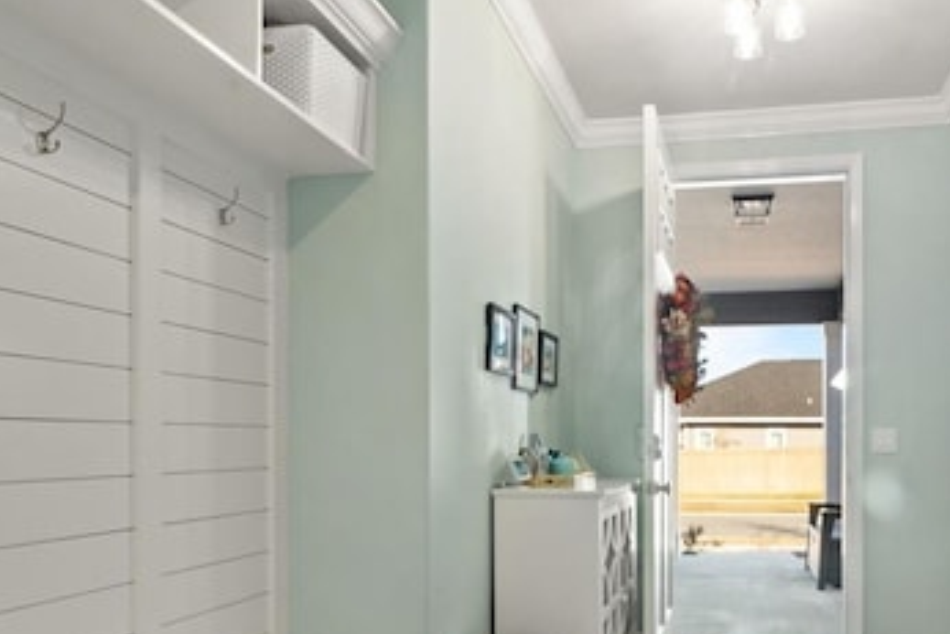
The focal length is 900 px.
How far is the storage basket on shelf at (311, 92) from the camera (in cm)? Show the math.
Opposite edges: (263, 31), (365, 119)
Actual span ~ 31.1 cm
Span in the image = sqrt((365 - 263)**2 + (119 - 31)**2) = 135 px
Depth = focal length * actual span / span in the image = 900 * 31.1 / 135 = 207.3 cm
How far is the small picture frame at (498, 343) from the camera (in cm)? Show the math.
Opposite edges: (499, 304), (498, 375)
Actual span ~ 23.7 cm
Span in the image = sqrt((499 - 498)**2 + (375 - 304)**2) = 71 px
Depth = focal length * actual span / span in the image = 900 * 23.7 / 71 = 300.4 cm
